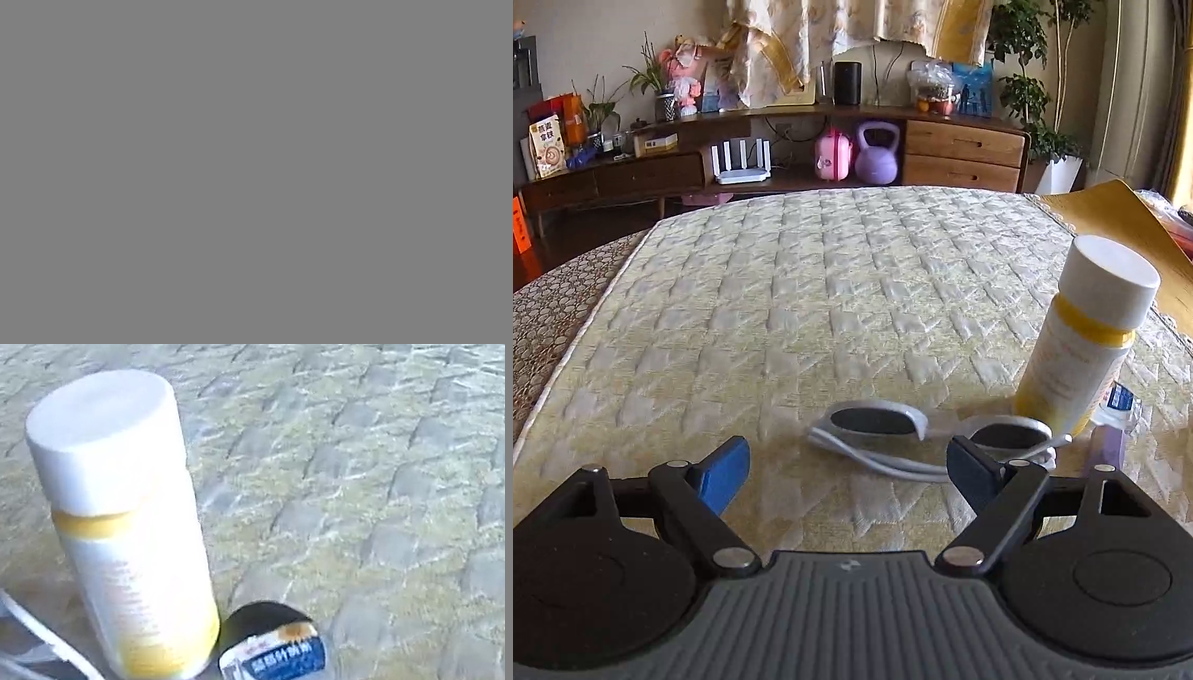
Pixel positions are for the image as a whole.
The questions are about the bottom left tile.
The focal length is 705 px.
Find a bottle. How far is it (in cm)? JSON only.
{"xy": [126, 531], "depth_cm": 19.2}
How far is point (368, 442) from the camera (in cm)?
35.2
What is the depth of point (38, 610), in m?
0.272
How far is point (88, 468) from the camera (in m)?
0.175
